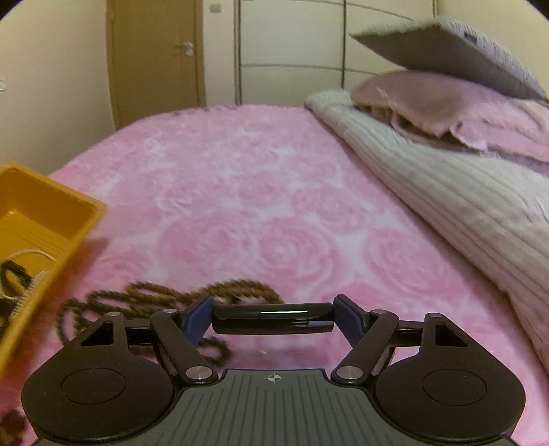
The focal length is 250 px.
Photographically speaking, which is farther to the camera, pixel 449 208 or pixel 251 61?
pixel 251 61

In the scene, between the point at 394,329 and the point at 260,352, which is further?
the point at 260,352

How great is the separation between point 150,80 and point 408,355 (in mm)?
2326

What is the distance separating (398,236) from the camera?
30.1cm

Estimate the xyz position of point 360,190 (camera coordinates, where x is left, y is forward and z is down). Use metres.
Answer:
(-0.144, 0.408, -0.078)

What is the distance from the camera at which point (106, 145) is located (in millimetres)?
642

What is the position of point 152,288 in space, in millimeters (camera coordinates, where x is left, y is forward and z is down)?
(114, 217, 48)

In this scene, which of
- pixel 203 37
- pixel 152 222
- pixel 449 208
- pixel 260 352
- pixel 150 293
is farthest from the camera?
pixel 203 37

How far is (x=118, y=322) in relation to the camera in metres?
0.075

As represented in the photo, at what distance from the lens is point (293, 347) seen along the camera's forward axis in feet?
0.582

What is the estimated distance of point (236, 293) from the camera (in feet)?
0.714

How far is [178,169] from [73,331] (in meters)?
0.390

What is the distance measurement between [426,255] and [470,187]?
9.9cm

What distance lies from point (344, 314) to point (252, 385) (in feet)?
0.228

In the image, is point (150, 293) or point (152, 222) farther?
point (152, 222)

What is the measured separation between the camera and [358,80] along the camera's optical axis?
69.56 inches

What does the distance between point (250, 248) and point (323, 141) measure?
46.6 cm

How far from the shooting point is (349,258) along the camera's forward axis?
26.7 cm

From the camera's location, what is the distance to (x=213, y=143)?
24.20 inches

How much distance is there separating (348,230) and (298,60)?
1964 mm

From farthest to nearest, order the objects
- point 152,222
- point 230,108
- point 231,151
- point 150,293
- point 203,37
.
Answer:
point 203,37
point 230,108
point 231,151
point 152,222
point 150,293

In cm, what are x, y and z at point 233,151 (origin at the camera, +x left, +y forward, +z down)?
(9.5, 56.2, -19.8)

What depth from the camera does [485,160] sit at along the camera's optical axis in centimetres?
24.9
